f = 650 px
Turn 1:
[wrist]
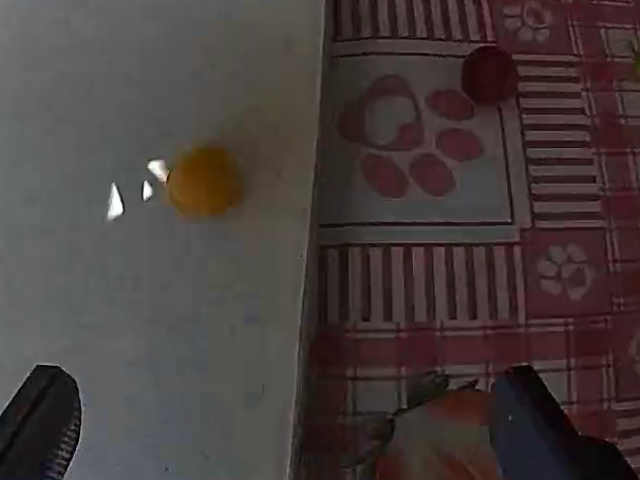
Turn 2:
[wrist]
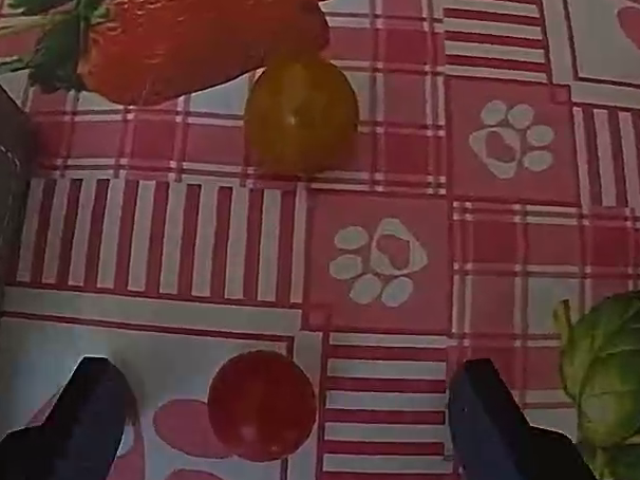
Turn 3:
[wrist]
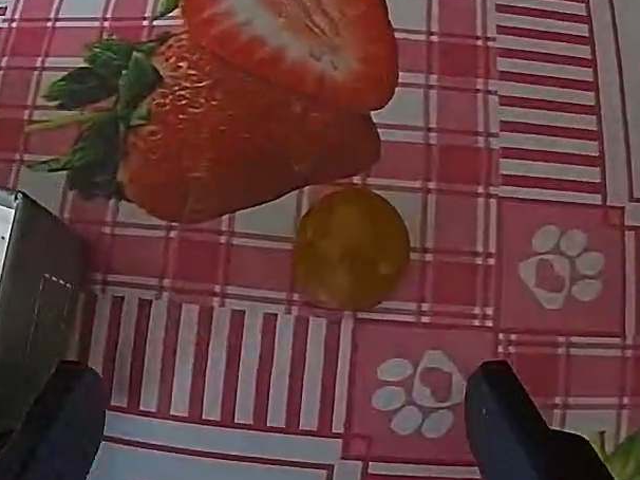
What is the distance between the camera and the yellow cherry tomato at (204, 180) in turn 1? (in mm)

196

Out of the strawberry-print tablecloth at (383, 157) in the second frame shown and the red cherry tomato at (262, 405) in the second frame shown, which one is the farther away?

strawberry-print tablecloth

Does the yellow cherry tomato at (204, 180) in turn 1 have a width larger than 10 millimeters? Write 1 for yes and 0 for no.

1

